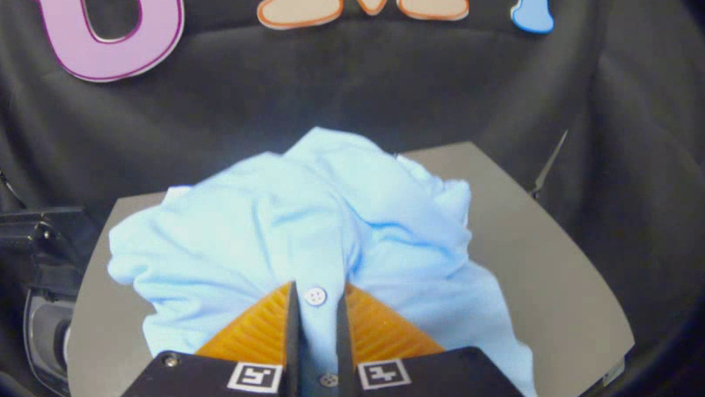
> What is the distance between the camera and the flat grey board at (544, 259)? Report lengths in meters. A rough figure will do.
0.18 m.
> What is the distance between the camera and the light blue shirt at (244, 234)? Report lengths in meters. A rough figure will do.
0.15 m.
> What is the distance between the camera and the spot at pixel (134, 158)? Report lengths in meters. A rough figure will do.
0.42 m.
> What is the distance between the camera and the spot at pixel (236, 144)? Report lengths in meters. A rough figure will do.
0.46 m.
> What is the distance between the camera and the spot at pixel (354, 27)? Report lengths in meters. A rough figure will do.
0.34 m.
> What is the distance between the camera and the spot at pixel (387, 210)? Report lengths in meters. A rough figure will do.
0.16 m.
